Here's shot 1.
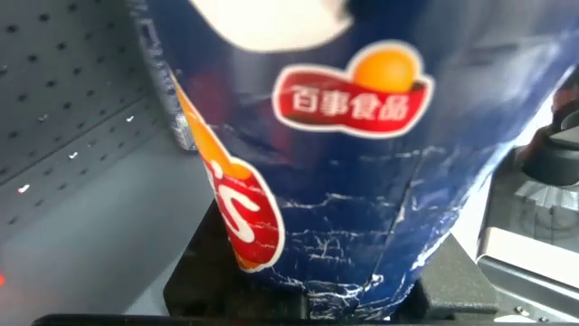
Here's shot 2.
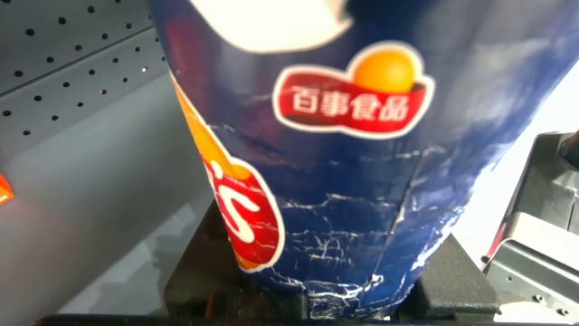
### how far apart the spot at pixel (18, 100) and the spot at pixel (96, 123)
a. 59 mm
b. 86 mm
a

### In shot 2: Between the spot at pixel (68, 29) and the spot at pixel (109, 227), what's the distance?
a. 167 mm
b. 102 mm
a

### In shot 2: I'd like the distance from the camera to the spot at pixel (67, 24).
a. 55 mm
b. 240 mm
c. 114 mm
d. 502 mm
b

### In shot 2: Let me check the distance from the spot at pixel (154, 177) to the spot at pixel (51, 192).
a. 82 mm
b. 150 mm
a

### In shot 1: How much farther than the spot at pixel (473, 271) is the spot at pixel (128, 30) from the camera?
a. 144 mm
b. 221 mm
b

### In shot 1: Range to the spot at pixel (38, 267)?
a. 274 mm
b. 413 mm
a

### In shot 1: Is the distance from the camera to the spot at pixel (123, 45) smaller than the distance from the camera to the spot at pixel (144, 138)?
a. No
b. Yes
b

